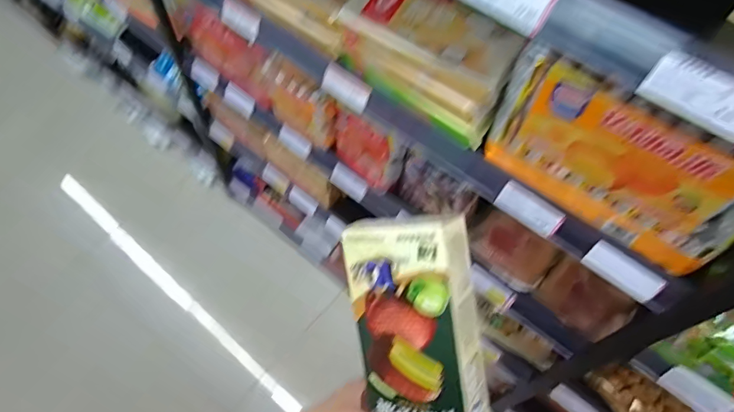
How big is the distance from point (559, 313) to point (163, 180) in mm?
1810

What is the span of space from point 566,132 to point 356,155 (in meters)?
0.491

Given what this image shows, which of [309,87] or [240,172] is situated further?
[240,172]

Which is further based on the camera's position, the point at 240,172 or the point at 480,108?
the point at 240,172

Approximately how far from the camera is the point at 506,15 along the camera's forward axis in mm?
476

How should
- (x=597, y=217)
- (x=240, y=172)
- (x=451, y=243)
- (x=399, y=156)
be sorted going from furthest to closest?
(x=240, y=172), (x=399, y=156), (x=597, y=217), (x=451, y=243)

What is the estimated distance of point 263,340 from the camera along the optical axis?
157.5 centimetres

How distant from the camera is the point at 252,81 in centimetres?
104.4

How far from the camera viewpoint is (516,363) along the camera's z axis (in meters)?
1.157

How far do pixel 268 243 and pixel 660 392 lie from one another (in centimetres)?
122.3

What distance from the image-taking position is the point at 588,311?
766 mm

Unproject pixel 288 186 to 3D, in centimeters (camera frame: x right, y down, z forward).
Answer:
(-23.2, -5.8, 131.2)

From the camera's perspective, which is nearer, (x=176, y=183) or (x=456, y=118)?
(x=456, y=118)

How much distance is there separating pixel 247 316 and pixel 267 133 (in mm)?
730

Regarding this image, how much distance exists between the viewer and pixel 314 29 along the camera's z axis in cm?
76.6

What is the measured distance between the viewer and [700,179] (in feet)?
1.598

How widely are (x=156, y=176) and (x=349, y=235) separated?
73.93 inches

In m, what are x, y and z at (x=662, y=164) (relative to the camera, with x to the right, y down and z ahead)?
(0.335, -0.046, 0.506)

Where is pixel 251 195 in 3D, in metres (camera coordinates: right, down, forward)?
(-0.437, -0.041, 1.686)

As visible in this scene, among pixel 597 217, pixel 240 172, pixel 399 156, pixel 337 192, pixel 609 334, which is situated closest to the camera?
pixel 597 217

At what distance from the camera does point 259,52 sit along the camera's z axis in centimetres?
94.4

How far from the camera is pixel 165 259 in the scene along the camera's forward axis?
2.183 m
